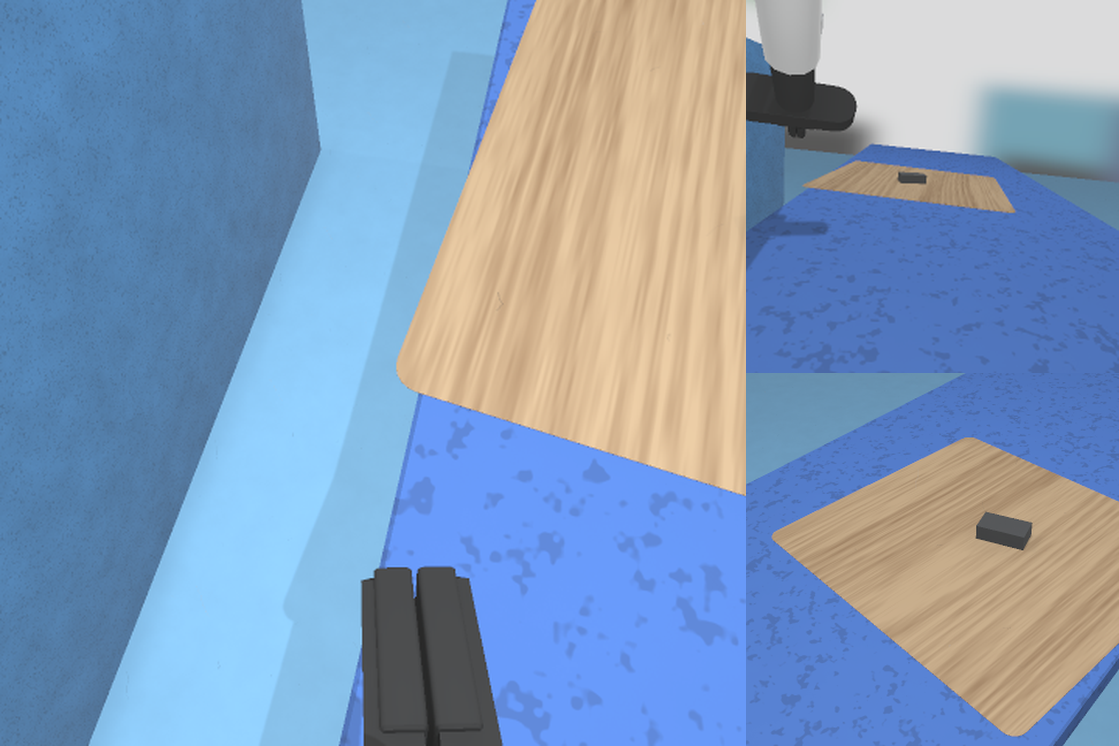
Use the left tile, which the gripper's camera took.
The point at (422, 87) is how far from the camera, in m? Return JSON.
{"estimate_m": 1.262}
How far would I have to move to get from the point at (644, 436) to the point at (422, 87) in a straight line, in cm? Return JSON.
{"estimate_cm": 122.2}
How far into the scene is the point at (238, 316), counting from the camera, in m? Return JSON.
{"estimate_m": 0.920}
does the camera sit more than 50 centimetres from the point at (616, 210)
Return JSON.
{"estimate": false}
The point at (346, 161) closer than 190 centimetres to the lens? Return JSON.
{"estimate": true}
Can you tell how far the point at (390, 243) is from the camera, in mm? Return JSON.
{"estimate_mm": 1067}
